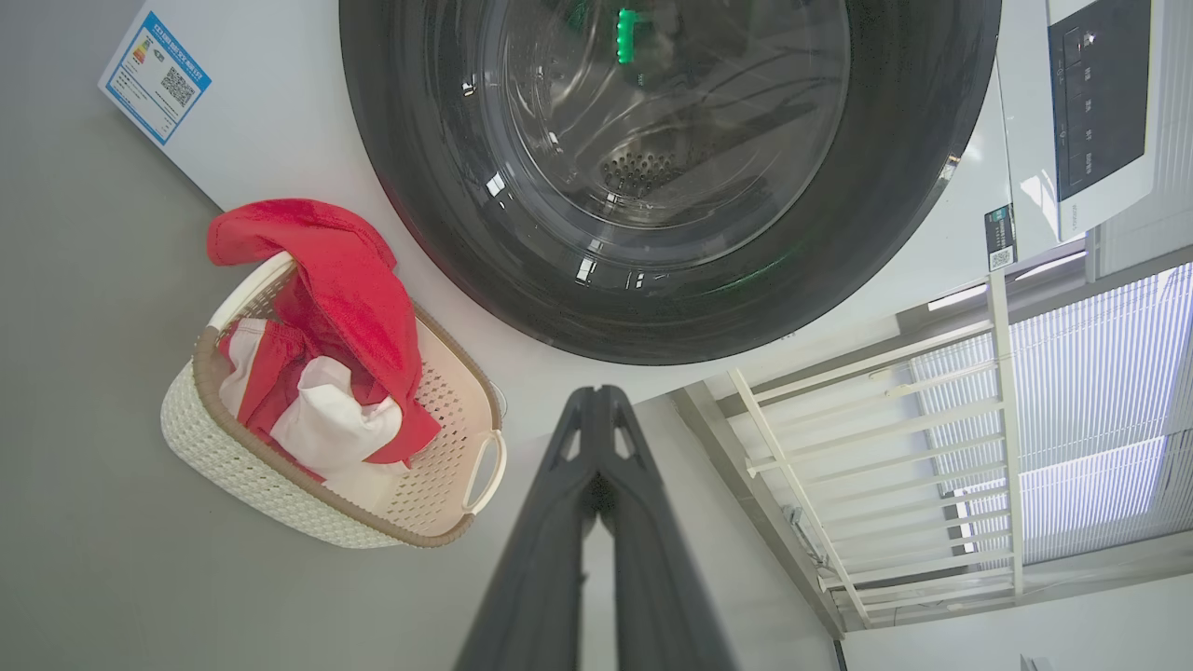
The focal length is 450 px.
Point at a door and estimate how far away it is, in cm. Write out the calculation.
Position in the image: (932, 186)
Opposite edges: (380, 183), (948, 183)
Size in pixels = 948 - 380 = 568 px
True size ≈ 47.8 cm
Distance = focal length · true size / size in pixels = 450 · 47.8 / 568 = 37.9 cm
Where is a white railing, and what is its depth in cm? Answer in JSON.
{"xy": [1009, 450], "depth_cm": 166.2}
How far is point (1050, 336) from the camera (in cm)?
146.1
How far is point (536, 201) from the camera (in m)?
0.46
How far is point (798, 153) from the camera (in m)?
0.39
